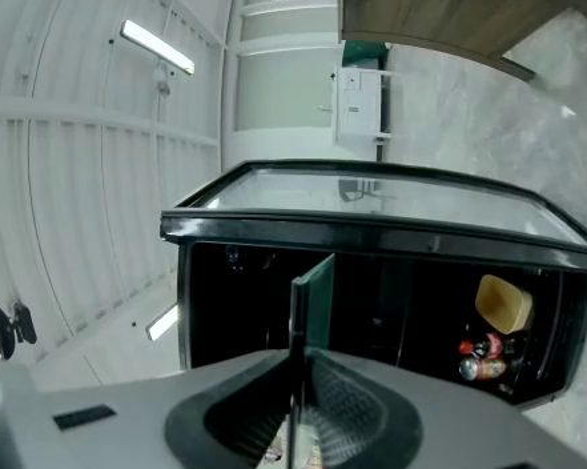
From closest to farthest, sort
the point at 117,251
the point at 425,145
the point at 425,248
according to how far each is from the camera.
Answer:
the point at 425,248
the point at 425,145
the point at 117,251

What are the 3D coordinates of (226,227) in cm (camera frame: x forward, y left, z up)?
(29.8, 10.1, 1.2)

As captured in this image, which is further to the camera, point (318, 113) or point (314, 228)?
point (318, 113)

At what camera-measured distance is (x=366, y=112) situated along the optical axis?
2416 mm

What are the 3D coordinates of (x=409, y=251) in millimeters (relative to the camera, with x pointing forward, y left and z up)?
(251, -157, -21)

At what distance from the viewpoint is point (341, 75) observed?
7.671 ft

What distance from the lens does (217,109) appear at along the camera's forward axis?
3.058m

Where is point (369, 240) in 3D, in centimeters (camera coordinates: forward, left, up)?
(25.9, -10.1, -0.7)

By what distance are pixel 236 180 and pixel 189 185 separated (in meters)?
2.795

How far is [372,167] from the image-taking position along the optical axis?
51.9cm

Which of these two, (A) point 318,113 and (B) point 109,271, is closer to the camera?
(B) point 109,271

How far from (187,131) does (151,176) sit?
78.7cm

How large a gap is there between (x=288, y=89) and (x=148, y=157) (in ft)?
7.745

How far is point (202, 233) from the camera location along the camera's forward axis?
1.017 ft

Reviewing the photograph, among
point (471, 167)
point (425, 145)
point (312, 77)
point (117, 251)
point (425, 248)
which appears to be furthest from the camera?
point (312, 77)

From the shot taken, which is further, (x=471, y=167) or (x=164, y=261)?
(x=164, y=261)

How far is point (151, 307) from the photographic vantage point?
212.4cm

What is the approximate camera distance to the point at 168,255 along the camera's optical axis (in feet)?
8.083

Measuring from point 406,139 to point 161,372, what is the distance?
4204 mm

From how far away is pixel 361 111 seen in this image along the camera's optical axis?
242.3 cm

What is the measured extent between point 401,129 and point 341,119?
82.9cm

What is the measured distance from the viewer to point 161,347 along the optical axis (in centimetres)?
224.4

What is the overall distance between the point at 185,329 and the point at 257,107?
3.660 meters
